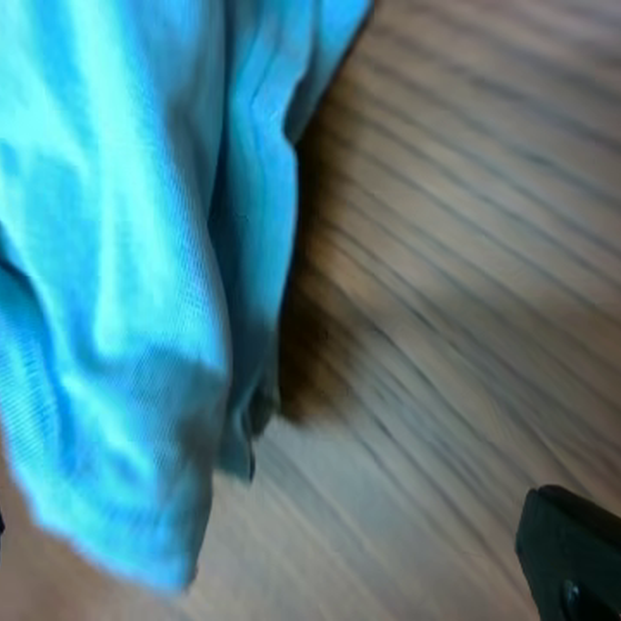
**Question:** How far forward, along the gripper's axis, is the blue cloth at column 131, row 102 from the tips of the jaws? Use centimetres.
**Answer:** To be level with the blue cloth at column 131, row 102, the gripper must still advance 6.8 cm.

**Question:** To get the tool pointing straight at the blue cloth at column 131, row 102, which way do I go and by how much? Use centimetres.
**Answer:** Aligning the claw with the blue cloth at column 131, row 102 in the end effector's frame takes 3.0 cm to the left and 6.1 cm up.

